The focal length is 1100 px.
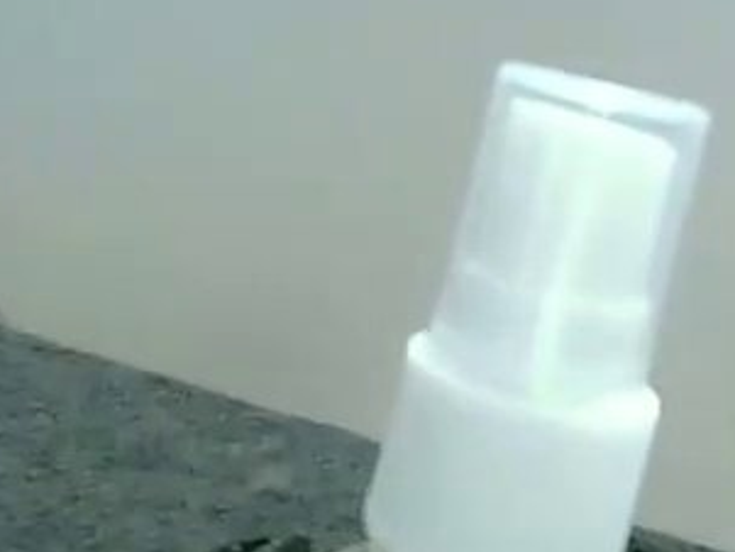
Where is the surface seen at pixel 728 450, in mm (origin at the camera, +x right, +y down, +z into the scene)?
(92, 45, 273)

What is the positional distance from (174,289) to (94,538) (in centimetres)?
7.8

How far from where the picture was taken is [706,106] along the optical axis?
0.246m

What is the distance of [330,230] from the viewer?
0.281 m

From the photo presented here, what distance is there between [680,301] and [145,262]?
13.9 centimetres

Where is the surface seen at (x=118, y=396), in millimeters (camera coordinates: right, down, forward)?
(-64, 32, 292)

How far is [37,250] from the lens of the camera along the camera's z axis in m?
0.305

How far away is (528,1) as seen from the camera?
24.9 cm

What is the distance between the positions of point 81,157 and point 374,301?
0.273ft

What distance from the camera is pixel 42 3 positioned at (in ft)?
0.918

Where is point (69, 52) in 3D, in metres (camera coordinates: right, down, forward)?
(-0.072, -0.054, 0.283)

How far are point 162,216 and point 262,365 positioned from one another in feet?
0.154

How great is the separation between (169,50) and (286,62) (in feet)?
0.096

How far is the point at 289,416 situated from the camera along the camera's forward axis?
11.74 inches

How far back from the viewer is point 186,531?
24.9cm

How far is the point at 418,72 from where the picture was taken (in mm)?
261

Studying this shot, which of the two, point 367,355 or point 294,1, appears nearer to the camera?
point 294,1

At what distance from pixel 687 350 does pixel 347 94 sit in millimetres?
104

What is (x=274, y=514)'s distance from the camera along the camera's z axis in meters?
0.260
